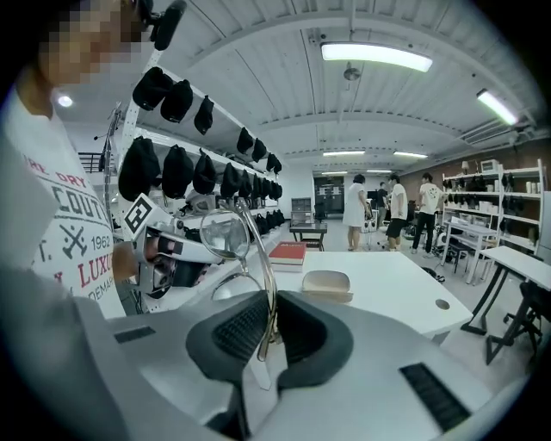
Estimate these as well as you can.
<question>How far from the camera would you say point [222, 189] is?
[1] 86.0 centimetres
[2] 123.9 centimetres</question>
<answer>1</answer>
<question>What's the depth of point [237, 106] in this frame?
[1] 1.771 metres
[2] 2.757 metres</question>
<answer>1</answer>
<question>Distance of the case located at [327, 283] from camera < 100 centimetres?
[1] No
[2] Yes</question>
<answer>2</answer>
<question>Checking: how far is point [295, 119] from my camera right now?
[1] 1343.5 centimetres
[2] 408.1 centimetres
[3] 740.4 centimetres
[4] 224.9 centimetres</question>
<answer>4</answer>
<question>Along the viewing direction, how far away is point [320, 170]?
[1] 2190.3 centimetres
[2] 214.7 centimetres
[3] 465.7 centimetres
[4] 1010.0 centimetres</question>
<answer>3</answer>
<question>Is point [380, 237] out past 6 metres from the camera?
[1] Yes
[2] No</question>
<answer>2</answer>
